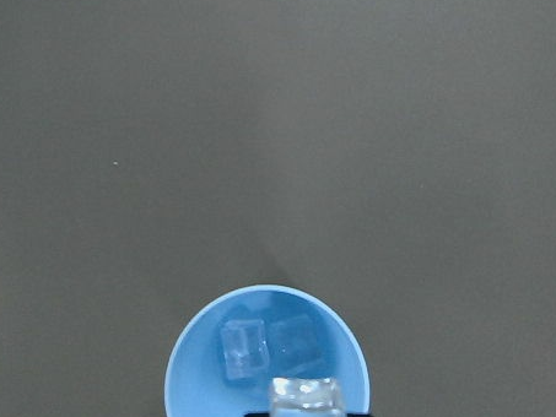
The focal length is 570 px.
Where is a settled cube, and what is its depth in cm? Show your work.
Pixel: (246, 350)
Edge pixels: (241, 320), (249, 378)
Size in pixels = √((249 - 241)² + (378 - 320)²) = 59 px
Real size ≈ 2.8 cm
Distance from the camera = focal length × real size / size in pixels = 570 × 2.8 / 59 = 27.1 cm
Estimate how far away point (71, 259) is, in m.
0.304
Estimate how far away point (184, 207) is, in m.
0.305
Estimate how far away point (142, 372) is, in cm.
29.4
